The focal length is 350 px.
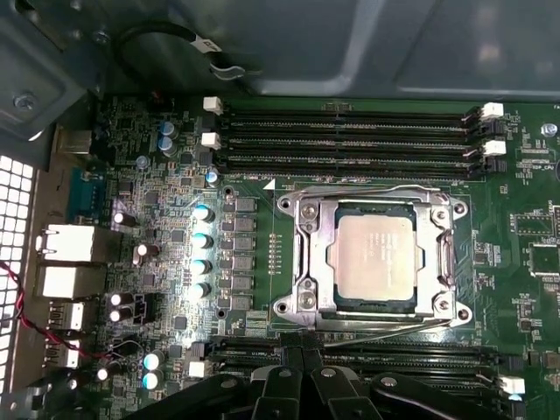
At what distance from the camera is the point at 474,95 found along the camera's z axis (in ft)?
0.628

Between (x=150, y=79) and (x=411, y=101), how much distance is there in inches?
5.73

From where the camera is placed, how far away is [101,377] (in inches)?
6.65

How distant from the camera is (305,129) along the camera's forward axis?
0.631ft

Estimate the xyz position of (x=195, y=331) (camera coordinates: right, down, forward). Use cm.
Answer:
(-4.5, 6.2, 18.2)

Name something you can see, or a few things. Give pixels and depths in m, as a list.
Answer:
- green motherboard (175, 175): 0.195 m
- dull metal cpu cover (309, 219): 0.183 m
- thin silver-grey square cpu (377, 259): 0.177 m

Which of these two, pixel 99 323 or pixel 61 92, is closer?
pixel 61 92

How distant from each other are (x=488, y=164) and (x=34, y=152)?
0.220 m

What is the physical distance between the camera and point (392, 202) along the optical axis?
0.184 metres

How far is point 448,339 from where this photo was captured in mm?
177

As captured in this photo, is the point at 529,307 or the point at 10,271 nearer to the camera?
the point at 10,271

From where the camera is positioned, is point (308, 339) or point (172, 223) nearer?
point (308, 339)

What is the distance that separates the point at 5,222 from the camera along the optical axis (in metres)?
0.144

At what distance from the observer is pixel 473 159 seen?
7.23 inches

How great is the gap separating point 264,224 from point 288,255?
21mm

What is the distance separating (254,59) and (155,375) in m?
0.167

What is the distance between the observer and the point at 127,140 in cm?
19.9

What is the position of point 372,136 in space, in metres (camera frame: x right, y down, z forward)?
(0.051, -0.043, 0.190)
